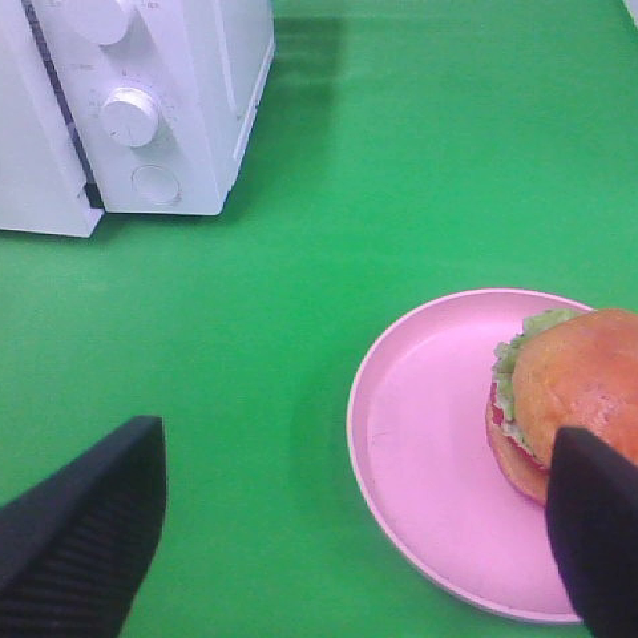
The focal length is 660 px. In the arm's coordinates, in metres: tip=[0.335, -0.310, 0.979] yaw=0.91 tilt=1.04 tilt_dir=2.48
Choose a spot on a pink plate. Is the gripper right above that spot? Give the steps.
Pink plate: at (418, 453)
Going straight down, the gripper lands: below the picture
Offset right in the picture ≈ 0.039 m
Offset up in the picture ≈ 0.118 m
Picture right, in the arm's axes = (cos(yaw), sin(yaw)) = (cos(0.91), sin(0.91)) = (0.614, 0.790)
Picture up, in the arm's axes = (-sin(yaw), cos(yaw)) = (-0.790, 0.614)
Move = offset right × picture right + offset up × picture up = 0.039 × (0.614, 0.790) + 0.118 × (-0.790, 0.614) = (-0.069, 0.103) m
Goal = tip + move = (0.335, -0.310) + (-0.069, 0.103) = (0.266, -0.207) m
Length of the move = √((-0.069)² + 0.103²) = 0.124 m
Lined up (within 0.02 m)? 0.124 ≥ 0.02, so no
